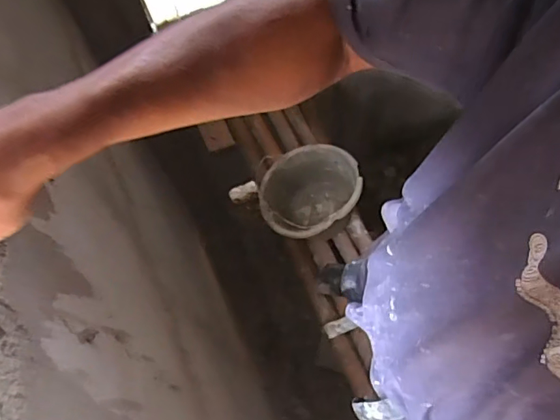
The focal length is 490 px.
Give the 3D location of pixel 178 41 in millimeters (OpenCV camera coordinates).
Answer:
(-65, -110, 321)

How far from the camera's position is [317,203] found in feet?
4.875

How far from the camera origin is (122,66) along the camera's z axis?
0.321m

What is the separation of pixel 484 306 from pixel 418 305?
11.0cm

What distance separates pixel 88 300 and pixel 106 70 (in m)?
0.476

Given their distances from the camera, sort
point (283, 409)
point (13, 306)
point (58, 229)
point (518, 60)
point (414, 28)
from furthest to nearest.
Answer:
point (283, 409) → point (58, 229) → point (13, 306) → point (414, 28) → point (518, 60)

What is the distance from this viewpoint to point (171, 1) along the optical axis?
177.2 cm

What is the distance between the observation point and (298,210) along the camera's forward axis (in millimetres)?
1481

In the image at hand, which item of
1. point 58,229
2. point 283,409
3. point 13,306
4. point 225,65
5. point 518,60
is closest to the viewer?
point 518,60

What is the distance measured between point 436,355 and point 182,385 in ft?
2.355

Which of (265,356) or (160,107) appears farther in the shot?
(265,356)

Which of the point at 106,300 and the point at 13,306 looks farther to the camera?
the point at 106,300

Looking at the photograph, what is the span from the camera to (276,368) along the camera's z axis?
2.829 meters

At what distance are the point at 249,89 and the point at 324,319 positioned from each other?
110.3 cm

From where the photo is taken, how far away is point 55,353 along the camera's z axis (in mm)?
563

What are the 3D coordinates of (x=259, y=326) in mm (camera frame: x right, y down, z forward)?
(-112, 668, 2897)

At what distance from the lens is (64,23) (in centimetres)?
145.4

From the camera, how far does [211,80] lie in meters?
0.323

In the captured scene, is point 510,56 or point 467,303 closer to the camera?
point 510,56

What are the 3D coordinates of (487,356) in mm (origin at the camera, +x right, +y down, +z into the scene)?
(141, 98, 328)

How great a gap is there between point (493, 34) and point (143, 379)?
755 millimetres

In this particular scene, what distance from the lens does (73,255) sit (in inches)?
29.03

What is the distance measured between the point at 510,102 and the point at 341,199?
1217 millimetres
